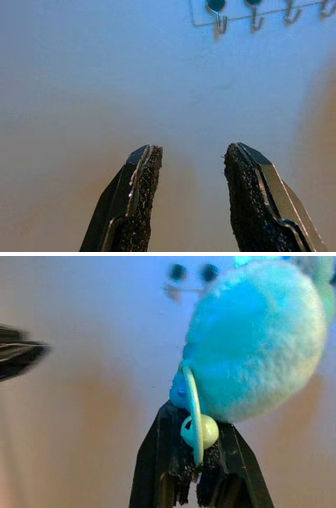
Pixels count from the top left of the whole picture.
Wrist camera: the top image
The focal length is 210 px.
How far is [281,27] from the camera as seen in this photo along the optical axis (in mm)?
157

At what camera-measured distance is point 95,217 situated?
2.69 inches

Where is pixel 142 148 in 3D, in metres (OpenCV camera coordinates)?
(-0.013, 0.010, 0.099)

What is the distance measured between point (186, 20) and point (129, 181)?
4.71 inches

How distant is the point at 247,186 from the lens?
0.255 ft

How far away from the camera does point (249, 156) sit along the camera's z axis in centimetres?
8.7

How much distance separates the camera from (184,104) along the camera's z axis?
6.59 inches

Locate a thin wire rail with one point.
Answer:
[242,17]

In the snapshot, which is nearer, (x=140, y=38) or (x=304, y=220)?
(x=304, y=220)

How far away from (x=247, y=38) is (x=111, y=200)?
14.5 centimetres

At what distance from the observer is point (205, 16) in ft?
0.490

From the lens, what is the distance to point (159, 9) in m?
0.143

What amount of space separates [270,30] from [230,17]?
0.033m

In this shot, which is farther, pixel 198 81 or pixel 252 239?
pixel 198 81

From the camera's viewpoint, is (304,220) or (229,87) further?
(229,87)

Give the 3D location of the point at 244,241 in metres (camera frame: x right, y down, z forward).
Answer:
(0.027, 0.042, 0.077)

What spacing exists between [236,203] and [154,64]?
4.31 inches

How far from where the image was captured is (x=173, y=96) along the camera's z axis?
0.542ft
